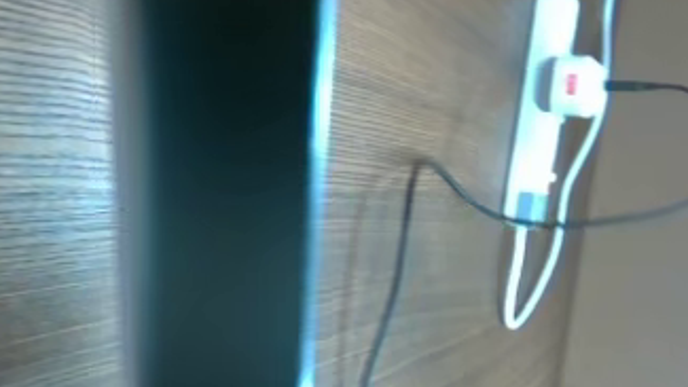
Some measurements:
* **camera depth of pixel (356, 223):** 37.6 cm.
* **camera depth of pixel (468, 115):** 50.7 cm.
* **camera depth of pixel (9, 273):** 18.6 cm.
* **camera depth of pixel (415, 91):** 42.2 cm.
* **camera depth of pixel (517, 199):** 62.9 cm.
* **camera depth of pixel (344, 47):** 33.7 cm.
